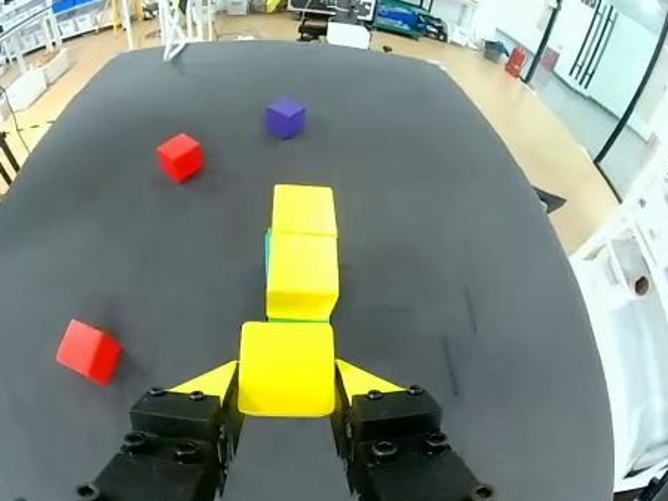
Operator: From this photo, how wide is the yellow cube @ (285, 359)? Answer in cm. No need to be exact. Tell me briefly.
Robot: The yellow cube @ (285, 359) is approximately 3 cm in width.
Operator: Please determine how far apart the yellow cube @ (285, 359) and the red cube @ (88, 351) are. Answer in cm. No need to be exact. Tell me briefly.
Robot: The yellow cube @ (285, 359) and the red cube @ (88, 351) are 14 cm apart.
